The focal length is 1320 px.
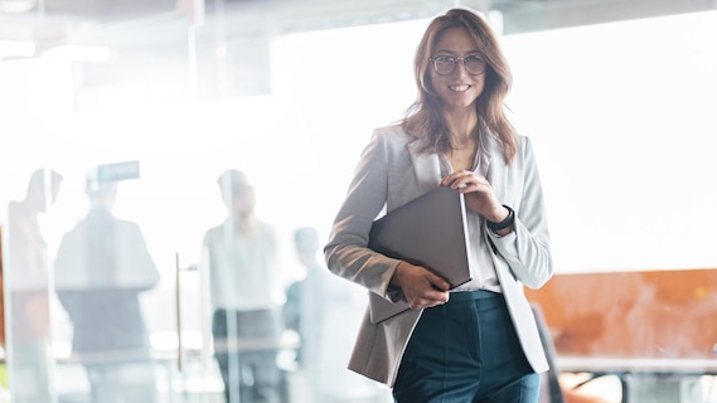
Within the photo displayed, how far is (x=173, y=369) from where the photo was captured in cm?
516

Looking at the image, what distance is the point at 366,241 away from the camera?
2.55 metres

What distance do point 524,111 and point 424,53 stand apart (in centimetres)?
197

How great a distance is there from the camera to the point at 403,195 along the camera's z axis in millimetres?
2533

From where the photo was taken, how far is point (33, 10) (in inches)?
208

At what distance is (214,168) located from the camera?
502 centimetres

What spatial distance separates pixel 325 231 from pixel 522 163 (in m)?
2.35

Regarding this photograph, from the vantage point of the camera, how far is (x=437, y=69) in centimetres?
256

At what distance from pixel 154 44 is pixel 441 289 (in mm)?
3032

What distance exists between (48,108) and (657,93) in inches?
95.2

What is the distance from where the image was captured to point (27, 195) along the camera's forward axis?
5343 mm

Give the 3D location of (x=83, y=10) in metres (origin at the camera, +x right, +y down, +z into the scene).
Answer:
(-1.09, -0.76, 5.23)

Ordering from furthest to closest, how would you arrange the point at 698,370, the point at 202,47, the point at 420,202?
the point at 202,47 > the point at 698,370 > the point at 420,202

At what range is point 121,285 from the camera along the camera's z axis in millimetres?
5222

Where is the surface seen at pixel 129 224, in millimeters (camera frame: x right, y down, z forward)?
(-900, 91, 5179)

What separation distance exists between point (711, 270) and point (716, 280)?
35 mm

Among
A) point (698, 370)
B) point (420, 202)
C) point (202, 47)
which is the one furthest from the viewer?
point (202, 47)

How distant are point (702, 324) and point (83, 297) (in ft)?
8.05

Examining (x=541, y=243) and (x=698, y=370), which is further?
(x=698, y=370)

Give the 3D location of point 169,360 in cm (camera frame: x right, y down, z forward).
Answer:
(-74, 62, 516)

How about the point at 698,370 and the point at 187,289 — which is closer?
the point at 698,370

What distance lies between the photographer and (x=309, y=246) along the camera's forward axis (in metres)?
4.94
